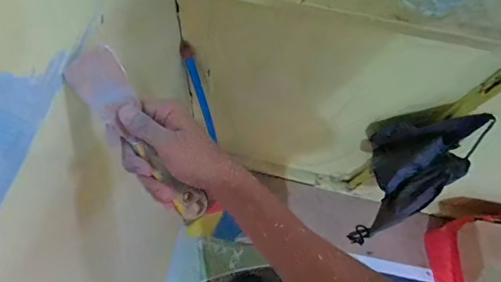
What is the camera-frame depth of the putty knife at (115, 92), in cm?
35.9
